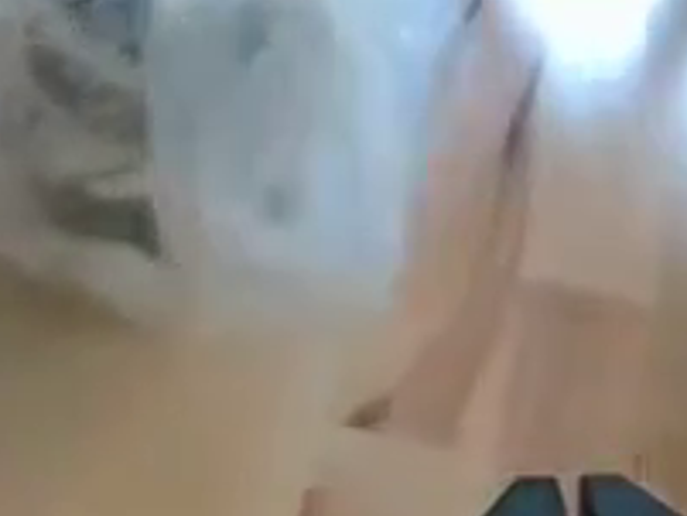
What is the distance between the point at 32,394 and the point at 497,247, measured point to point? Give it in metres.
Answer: 0.158
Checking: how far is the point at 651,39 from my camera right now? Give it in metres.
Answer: 0.465
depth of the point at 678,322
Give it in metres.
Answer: 0.354
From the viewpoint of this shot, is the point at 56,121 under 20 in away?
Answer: Yes.
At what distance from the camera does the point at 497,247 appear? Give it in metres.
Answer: 0.369
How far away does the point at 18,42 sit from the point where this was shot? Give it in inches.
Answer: 9.3
